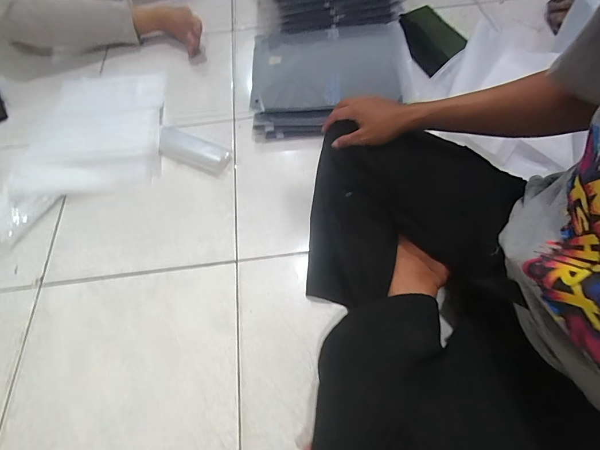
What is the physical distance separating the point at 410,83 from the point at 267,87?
0.35 metres

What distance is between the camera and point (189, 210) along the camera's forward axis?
28.10 inches

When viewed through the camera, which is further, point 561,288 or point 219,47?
point 219,47

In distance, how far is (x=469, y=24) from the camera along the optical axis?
1.01m

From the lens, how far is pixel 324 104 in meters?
0.77

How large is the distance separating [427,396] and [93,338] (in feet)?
1.91

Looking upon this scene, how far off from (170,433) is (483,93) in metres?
0.72

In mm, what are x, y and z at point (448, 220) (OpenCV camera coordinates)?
(241, -7, 519)

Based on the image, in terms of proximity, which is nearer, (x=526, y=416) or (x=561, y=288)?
(x=561, y=288)

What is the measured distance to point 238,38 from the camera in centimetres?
100.8

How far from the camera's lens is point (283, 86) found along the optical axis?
2.547ft

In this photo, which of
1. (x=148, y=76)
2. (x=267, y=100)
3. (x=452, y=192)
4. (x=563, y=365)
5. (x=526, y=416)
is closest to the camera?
(x=563, y=365)

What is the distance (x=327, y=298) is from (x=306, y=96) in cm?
48.1

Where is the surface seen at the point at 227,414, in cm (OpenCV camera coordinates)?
(-11.8, 30.9, 52.0)

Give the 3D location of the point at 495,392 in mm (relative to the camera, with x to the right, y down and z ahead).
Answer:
(269, 231, 440)

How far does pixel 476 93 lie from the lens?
1.556 feet

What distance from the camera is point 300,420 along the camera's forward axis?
20.14 inches

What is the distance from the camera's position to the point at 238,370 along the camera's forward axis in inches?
21.79

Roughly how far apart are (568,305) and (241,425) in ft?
1.56

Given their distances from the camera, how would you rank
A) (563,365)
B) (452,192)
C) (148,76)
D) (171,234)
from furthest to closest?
(148,76) > (171,234) > (452,192) > (563,365)

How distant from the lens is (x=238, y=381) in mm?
545

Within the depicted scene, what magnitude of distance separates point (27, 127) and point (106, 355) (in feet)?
2.25

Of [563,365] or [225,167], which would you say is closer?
[563,365]
